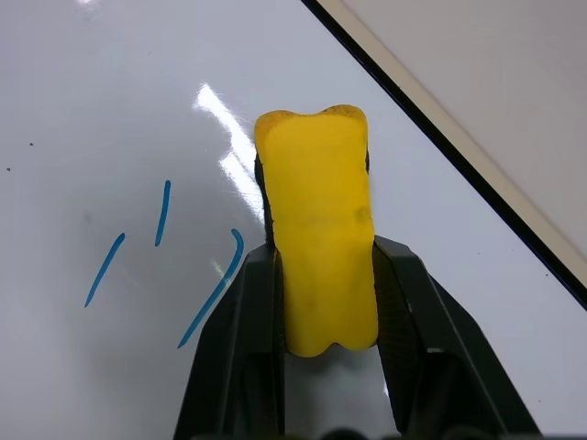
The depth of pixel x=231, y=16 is 0.141 meters.
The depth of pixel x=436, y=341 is 0.063 meters.
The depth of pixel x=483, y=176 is 0.130 meters.
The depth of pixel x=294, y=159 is 0.098 meters.
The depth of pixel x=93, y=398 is 0.107 meters.
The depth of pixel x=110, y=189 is 0.125 meters.
